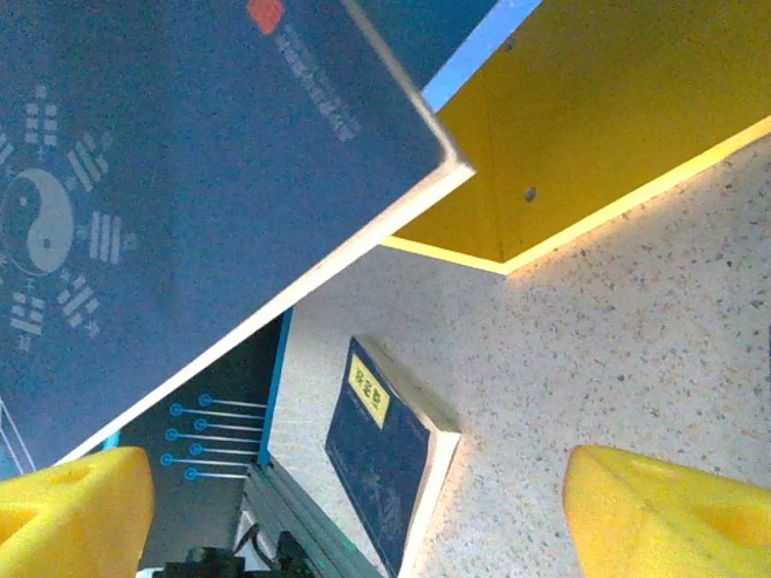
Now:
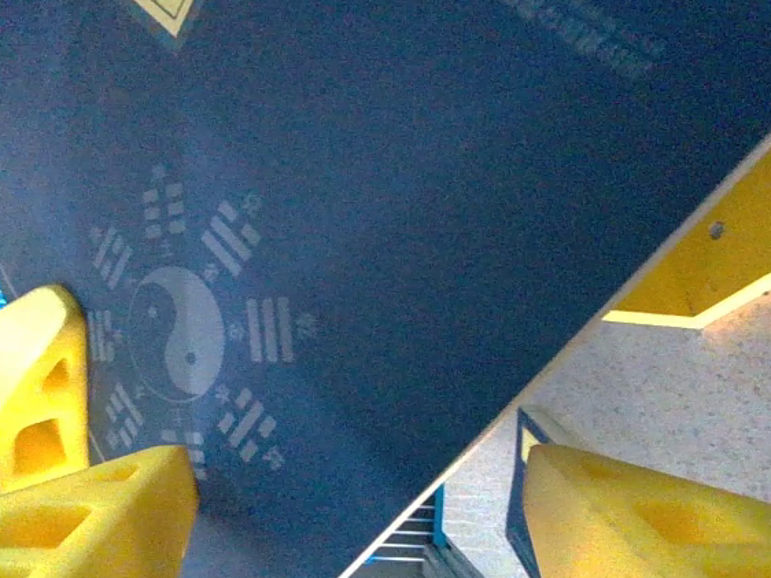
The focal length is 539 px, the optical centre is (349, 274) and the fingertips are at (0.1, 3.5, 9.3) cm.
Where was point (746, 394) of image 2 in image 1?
[529, 327]
